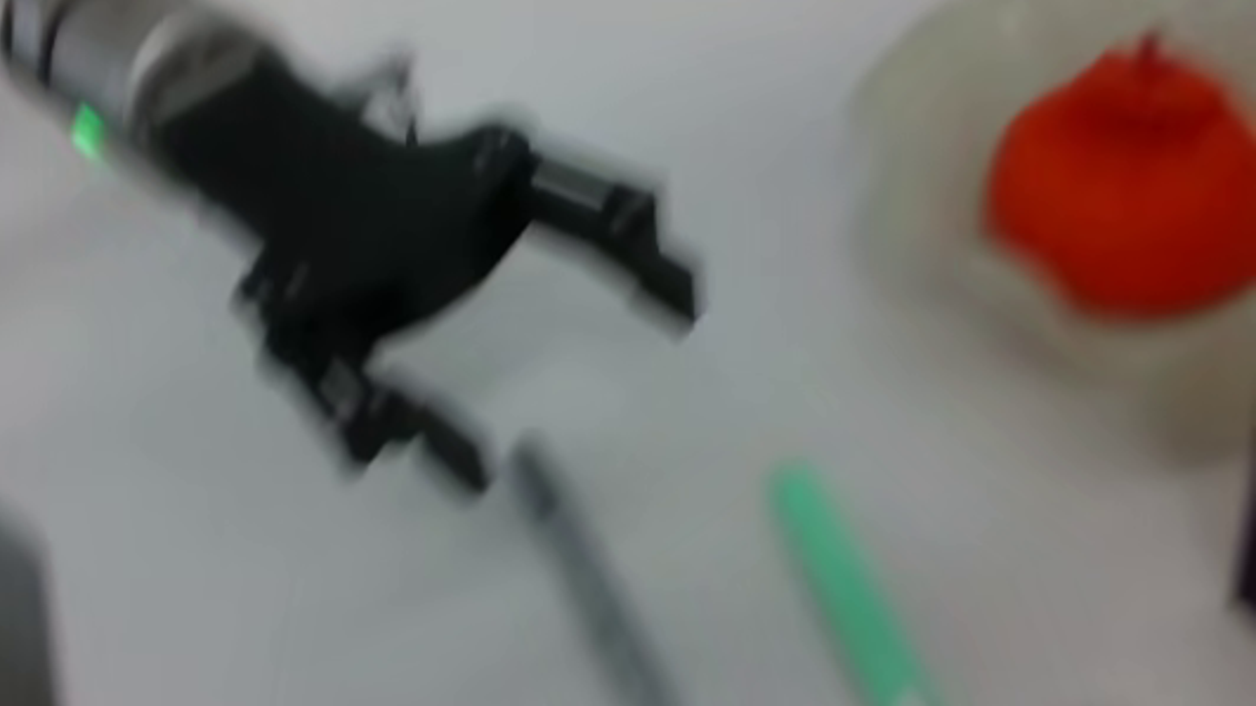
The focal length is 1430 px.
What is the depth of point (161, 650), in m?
0.446
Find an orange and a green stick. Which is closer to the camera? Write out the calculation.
Orange: at (1136, 178), depth ≈ 43.5 cm
Green stick: at (879, 650), depth ≈ 38.6 cm
Comparison: 38.6 < 43.5
Closer to the camera: green stick
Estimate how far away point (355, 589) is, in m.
0.448
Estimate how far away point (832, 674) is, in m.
0.386
